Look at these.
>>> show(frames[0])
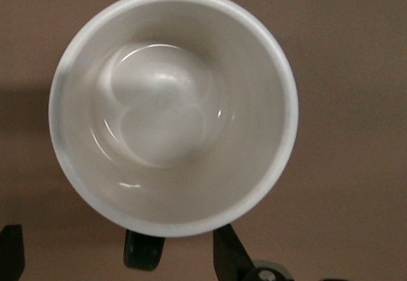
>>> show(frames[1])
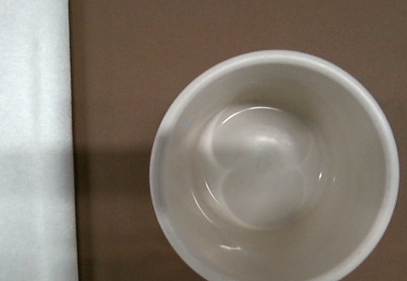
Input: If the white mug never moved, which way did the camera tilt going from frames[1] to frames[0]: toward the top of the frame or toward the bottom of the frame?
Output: Toward the bottom of the frame
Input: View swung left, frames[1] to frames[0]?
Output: No
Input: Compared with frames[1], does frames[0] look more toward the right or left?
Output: Right
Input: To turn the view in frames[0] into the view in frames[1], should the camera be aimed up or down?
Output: Up
